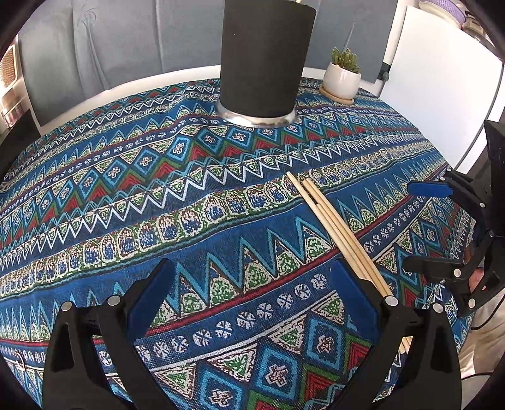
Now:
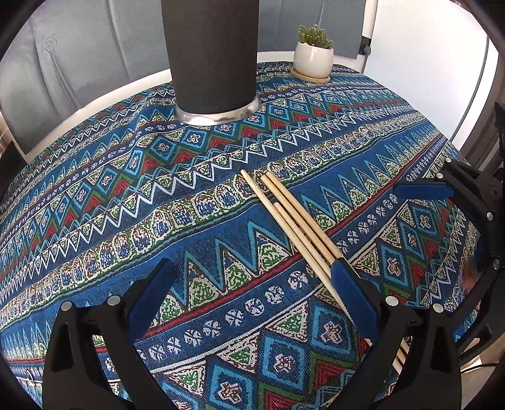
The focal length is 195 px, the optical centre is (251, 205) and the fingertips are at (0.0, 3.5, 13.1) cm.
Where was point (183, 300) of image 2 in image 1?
[238, 283]
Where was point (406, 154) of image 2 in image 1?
[417, 177]
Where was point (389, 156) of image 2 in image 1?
[403, 177]
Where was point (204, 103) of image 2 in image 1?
[249, 106]
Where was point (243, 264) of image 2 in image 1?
[292, 253]
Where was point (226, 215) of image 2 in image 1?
[276, 209]
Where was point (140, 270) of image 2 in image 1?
[188, 253]
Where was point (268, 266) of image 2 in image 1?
[313, 257]
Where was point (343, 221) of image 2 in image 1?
[369, 226]
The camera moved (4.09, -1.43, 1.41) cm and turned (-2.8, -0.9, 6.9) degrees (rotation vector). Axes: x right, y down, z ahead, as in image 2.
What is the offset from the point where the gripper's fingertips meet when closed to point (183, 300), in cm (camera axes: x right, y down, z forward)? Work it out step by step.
Same point in image 1: (238, 283)
Lens distortion: too large to triangulate
Depth by eye ≈ 10.6 cm
Right of the camera ≈ -4.3 cm
Down from the camera ≈ 5.9 cm
From the fingertips = (right, down, depth) - fingertips = (-4.3, 5.9, 10.6) - (0.0, 3.5, 13.1) = (-4.3, 2.4, -2.5) cm
Between the fingers? maybe
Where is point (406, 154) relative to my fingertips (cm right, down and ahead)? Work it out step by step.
Same point in image 1: (417, 177)
Lens distortion: too large to triangulate
Depth by eye ≈ 19.9 cm
Right of the camera ≈ 21.6 cm
Down from the camera ≈ -7.2 cm
From the fingertips = (right, down, depth) - fingertips = (21.6, -7.2, 19.9) - (0.0, 3.5, 13.1) = (21.6, -10.7, 6.8) cm
Between the fingers? no
